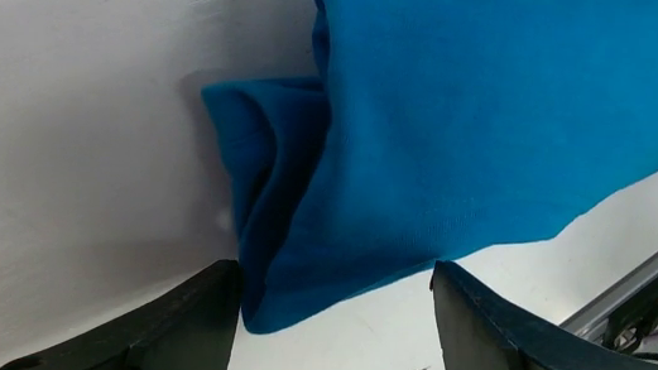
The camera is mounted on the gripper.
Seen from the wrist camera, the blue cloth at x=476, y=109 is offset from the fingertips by 0.037 metres to the right.
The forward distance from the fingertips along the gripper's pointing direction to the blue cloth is 0.019 metres.
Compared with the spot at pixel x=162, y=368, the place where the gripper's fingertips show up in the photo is higher.
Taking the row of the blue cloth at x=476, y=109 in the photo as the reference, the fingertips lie below it.
